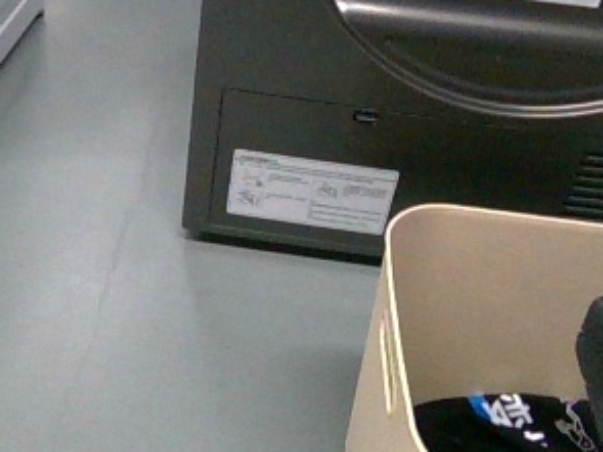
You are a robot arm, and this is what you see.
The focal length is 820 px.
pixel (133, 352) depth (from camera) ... 75.0 cm
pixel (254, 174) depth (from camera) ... 83.5 cm
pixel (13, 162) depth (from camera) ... 100.4 cm
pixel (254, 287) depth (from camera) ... 87.0 cm
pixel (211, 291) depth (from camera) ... 85.1 cm
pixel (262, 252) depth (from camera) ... 92.4 cm
